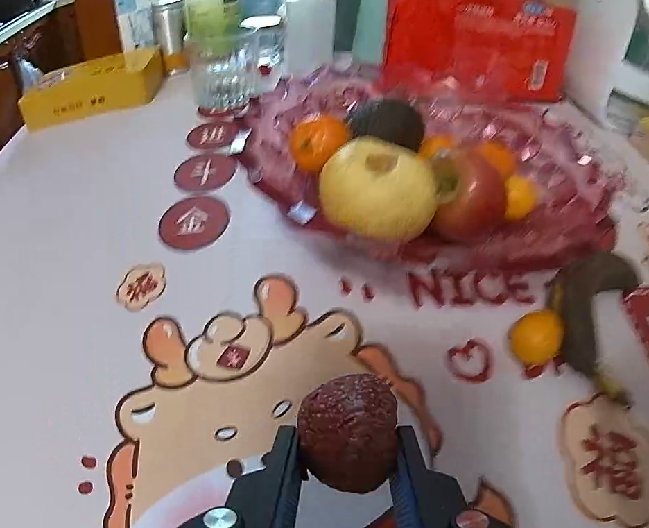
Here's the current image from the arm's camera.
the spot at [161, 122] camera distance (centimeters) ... 43.0
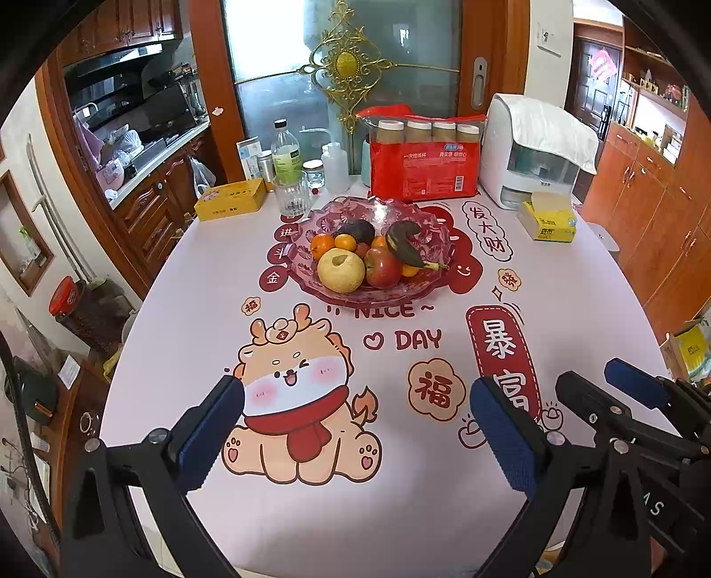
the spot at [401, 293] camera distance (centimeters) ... 39.5
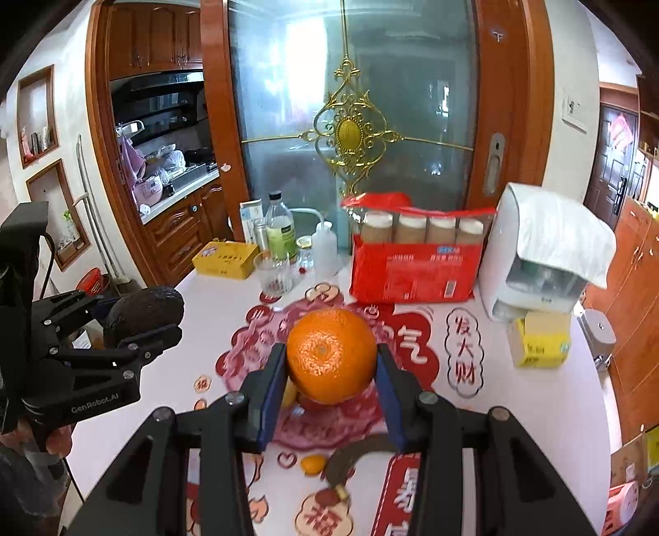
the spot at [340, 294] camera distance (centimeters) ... 58.3
